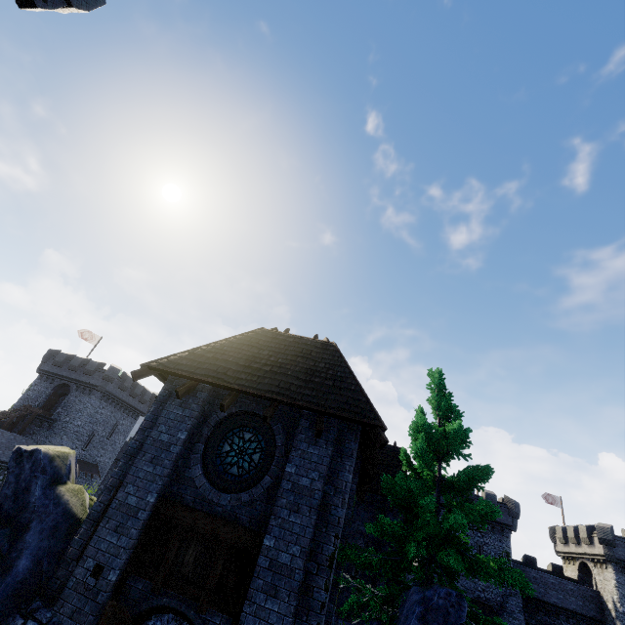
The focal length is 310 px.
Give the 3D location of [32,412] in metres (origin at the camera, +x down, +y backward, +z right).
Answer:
(12.00, -37.47, -33.55)

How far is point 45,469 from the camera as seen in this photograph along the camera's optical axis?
8.21m

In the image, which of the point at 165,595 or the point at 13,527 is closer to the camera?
the point at 165,595

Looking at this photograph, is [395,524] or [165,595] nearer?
[165,595]

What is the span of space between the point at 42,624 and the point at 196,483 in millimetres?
3553

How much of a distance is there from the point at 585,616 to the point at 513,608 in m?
9.12

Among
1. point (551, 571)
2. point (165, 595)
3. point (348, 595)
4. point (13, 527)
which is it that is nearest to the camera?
point (165, 595)

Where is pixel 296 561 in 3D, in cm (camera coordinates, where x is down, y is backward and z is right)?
(524, -659, -34)

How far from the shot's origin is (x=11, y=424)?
34.9 m

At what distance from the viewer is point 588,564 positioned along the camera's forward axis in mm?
37188

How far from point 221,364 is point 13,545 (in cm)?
595

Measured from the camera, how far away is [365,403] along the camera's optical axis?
27.9ft

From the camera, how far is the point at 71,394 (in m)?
39.0

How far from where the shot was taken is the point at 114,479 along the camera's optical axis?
8000mm

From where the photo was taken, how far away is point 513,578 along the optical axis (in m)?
7.77

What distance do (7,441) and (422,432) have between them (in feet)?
141

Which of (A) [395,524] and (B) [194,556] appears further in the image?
(A) [395,524]

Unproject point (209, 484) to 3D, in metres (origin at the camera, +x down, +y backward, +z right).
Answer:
(4.34, -7.87, -2.59)

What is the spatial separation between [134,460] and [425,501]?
7676 mm

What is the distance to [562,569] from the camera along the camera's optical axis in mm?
39344

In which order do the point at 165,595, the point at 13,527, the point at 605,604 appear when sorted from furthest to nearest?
the point at 605,604 → the point at 13,527 → the point at 165,595

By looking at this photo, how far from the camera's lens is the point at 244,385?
8.84 meters

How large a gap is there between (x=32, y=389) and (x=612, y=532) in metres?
71.2
